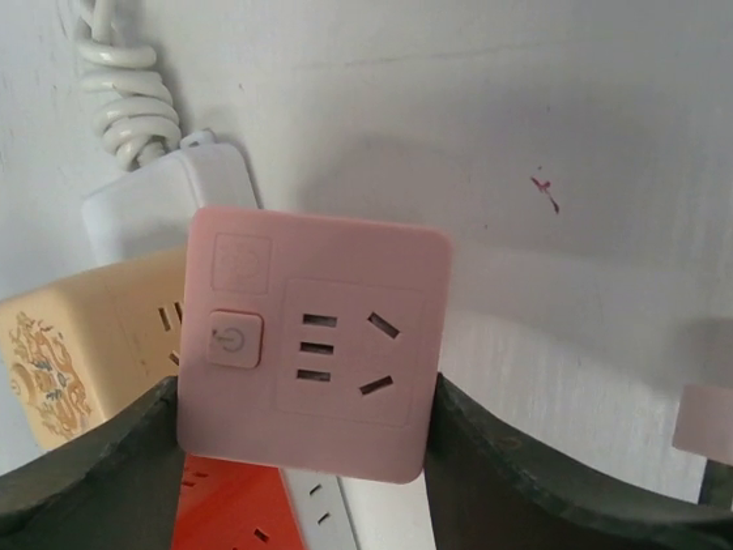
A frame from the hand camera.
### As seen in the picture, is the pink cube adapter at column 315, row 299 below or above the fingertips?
above

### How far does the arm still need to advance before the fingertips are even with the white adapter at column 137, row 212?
88 mm

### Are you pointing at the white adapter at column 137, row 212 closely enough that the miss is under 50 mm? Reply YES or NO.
NO

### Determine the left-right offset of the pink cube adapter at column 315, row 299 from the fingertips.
right: 2 mm

